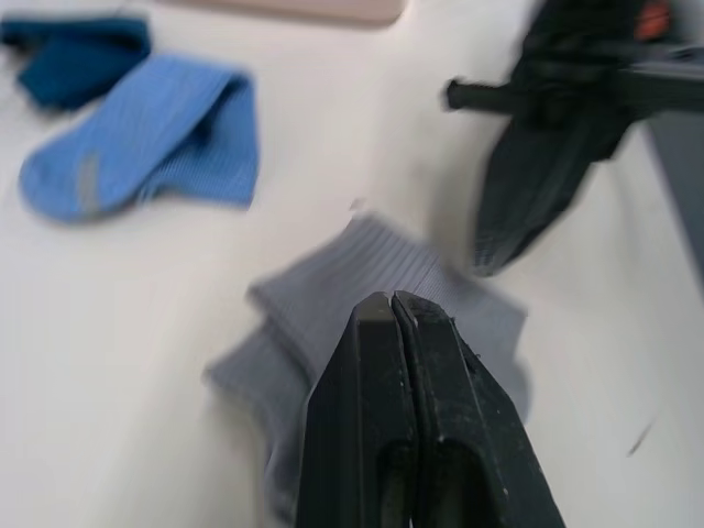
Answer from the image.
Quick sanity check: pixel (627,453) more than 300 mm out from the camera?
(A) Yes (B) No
B
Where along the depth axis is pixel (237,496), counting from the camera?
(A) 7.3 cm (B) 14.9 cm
B
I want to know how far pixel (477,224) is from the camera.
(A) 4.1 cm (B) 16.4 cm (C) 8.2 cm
B
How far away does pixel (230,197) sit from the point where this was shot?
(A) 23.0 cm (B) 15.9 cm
A
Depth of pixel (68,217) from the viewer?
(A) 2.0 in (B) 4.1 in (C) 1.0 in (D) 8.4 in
D
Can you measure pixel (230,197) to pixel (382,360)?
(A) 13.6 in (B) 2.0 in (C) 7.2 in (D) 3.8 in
C
